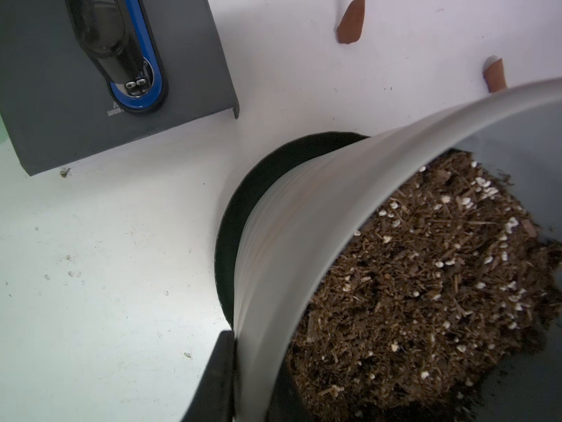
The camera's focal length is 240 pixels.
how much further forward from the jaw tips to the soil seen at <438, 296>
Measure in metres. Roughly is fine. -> about 0.06 metres
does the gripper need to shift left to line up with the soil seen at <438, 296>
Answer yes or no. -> no
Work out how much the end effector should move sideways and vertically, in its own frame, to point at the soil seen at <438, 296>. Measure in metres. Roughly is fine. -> right: 0.14 metres, down: 0.04 metres
